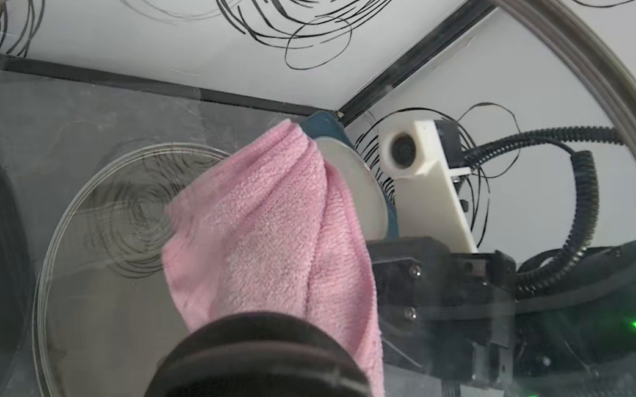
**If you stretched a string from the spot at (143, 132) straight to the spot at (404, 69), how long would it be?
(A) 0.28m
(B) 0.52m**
(B) 0.52m

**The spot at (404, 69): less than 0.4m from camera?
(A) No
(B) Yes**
(A) No

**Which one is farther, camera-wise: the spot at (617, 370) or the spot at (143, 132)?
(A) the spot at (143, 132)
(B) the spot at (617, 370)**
(A) the spot at (143, 132)

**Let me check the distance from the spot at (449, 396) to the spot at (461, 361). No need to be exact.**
0.02m

